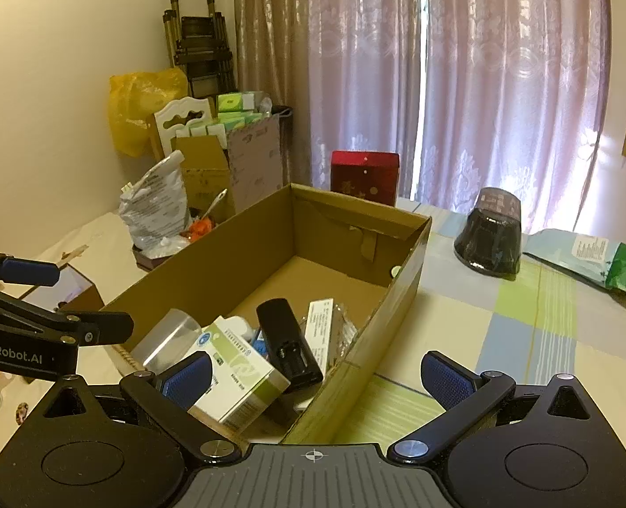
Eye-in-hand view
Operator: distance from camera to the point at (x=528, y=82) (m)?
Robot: The distance between the lens and the point at (x=528, y=82) is 1.009 metres.
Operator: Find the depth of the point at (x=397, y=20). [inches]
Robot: The distance between the lens and the point at (x=397, y=20) is 45.0 inches.
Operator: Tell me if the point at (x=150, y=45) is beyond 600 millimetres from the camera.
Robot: Yes
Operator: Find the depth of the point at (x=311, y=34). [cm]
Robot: The point at (x=311, y=34) sits 134.3 centimetres from the camera.
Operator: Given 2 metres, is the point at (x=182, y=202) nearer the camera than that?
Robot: Yes
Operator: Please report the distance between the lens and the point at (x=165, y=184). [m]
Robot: The estimated depth of the point at (x=165, y=184) from the camera is 1.019 metres.
